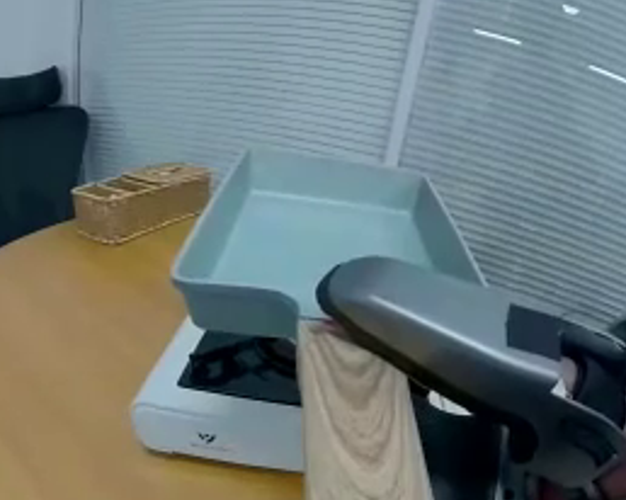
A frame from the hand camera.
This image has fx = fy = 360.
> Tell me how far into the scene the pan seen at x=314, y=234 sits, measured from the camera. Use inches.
9.5in.
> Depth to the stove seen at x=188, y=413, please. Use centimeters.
25.4cm.
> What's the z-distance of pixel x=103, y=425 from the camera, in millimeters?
309mm.
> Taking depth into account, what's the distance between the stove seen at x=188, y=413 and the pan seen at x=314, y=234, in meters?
0.164m.
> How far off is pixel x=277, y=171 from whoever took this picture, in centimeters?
27.8cm.
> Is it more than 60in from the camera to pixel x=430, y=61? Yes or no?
No.
